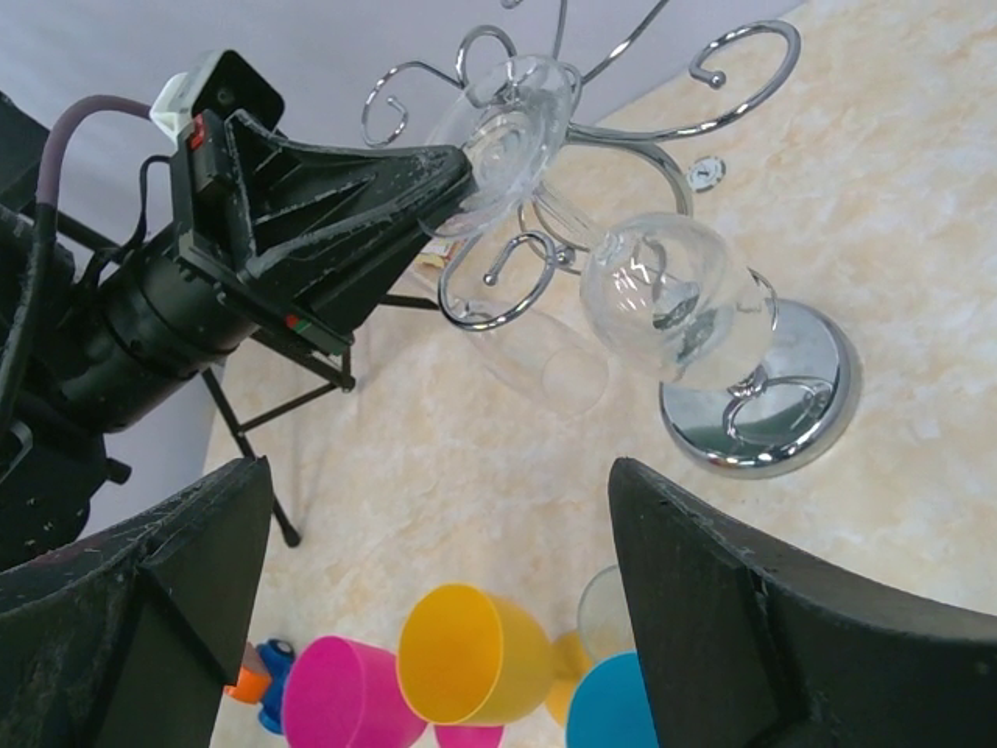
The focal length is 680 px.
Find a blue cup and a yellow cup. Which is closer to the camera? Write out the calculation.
Blue cup: pixel (609, 717), depth: about 34.9 cm
Yellow cup: pixel (472, 650), depth: about 43.8 cm
Compare the depths: 34.9 < 43.8
Closer: blue cup
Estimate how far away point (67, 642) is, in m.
0.070
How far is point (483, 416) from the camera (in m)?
0.703
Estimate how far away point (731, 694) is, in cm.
8.6
